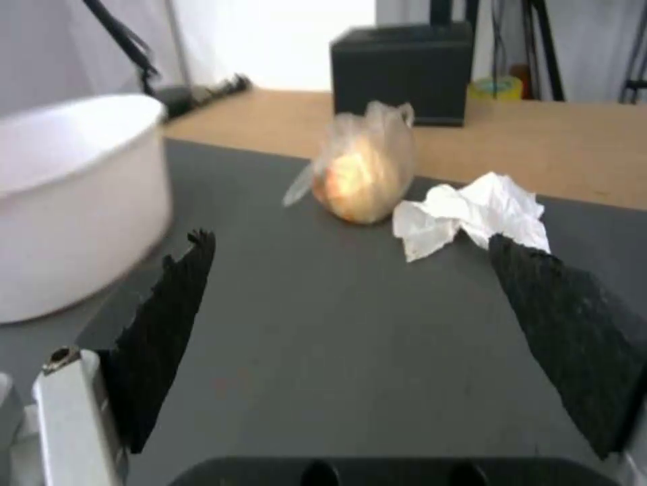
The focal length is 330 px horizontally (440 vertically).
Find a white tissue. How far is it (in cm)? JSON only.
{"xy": [490, 206], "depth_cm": 28.0}
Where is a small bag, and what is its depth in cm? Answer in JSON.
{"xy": [360, 176], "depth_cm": 31.0}
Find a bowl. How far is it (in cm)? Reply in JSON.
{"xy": [86, 204], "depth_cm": 25.7}
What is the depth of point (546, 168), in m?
0.366
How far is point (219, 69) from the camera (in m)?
0.848
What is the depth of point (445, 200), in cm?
28.7
